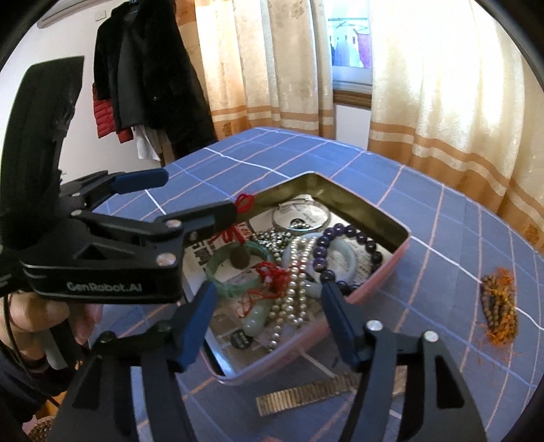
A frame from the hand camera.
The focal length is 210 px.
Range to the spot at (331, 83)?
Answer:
~62.3 centimeters.
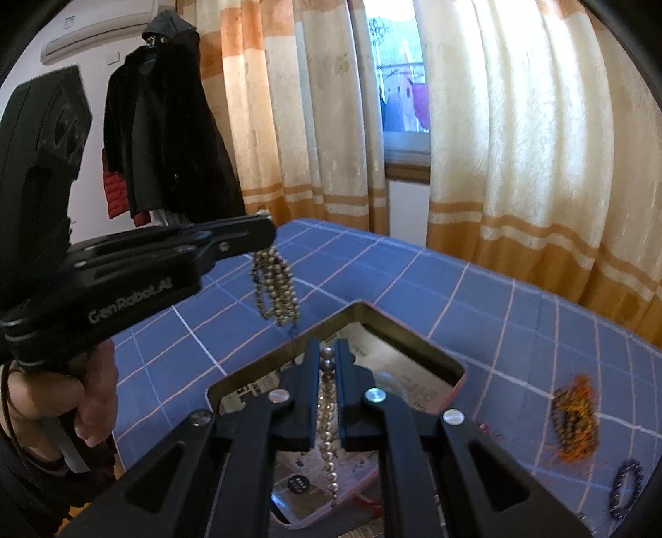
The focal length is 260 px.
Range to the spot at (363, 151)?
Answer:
~68.9 centimeters.
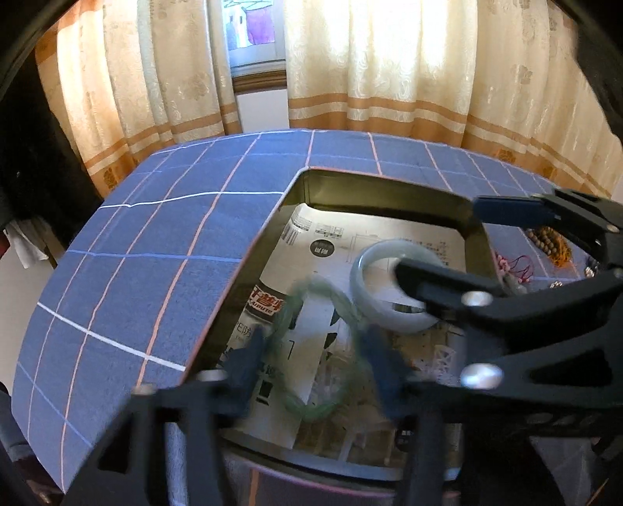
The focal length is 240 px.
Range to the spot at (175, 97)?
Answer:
~45.6 centimeters.
